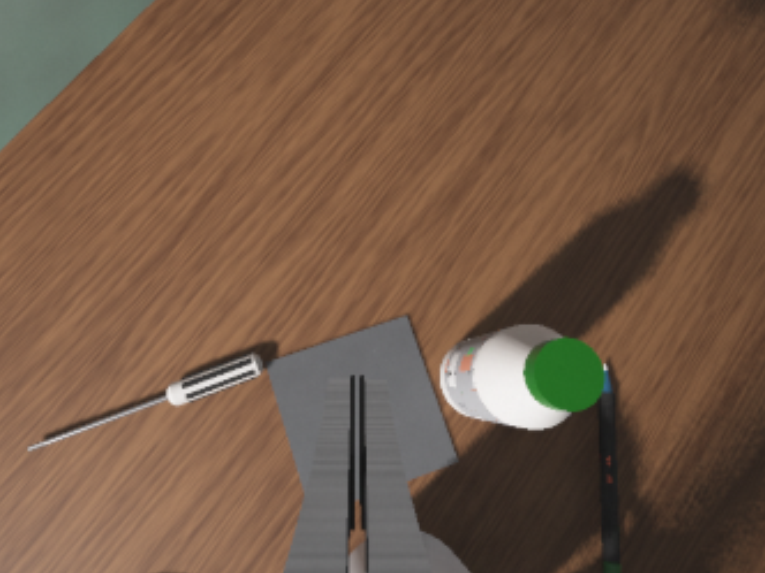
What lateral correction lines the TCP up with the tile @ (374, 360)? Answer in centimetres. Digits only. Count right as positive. +1.1
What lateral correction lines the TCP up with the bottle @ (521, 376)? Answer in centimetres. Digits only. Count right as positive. +7.2
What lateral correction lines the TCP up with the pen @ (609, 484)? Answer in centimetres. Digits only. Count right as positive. +15.3
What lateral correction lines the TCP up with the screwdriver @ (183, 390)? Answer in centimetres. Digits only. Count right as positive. -10.3
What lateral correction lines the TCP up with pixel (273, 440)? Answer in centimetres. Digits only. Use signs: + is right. -5.1
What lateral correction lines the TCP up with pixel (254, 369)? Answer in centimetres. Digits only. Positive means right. -6.2
